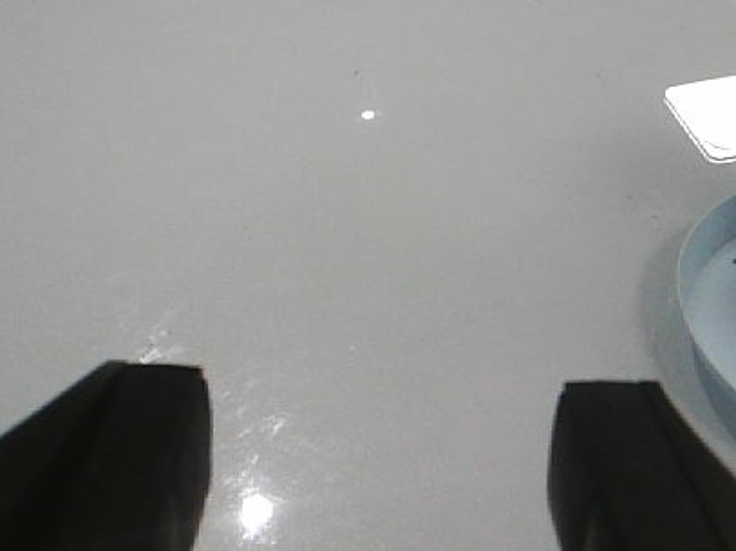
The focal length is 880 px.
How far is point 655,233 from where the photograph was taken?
0.486 meters

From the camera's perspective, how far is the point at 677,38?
2.034ft

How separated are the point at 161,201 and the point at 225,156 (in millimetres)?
53

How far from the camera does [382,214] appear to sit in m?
0.515

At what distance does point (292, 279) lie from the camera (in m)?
0.484

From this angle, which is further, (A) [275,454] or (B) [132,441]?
(A) [275,454]

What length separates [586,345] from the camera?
1.434 feet

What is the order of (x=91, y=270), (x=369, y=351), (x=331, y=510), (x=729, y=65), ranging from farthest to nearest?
1. (x=729, y=65)
2. (x=91, y=270)
3. (x=369, y=351)
4. (x=331, y=510)

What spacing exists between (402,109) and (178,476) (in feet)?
1.664

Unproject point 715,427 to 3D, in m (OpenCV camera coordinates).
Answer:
(0.155, 0.068, 0.399)

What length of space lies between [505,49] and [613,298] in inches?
9.68

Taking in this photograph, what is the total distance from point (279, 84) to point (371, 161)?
112mm

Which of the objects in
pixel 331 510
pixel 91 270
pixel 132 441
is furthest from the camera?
pixel 91 270

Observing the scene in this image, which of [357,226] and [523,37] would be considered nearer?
[357,226]

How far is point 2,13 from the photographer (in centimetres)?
71.5

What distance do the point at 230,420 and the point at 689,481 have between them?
35.0 centimetres

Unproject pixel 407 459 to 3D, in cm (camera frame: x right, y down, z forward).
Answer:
(1.8, 8.2, 40.1)

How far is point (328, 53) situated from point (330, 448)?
33.5cm

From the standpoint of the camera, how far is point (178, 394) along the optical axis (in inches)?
4.22

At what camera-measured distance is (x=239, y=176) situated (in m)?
0.549

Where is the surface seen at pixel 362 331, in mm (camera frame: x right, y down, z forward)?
(-3, 28, 454)

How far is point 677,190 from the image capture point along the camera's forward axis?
20.07 inches
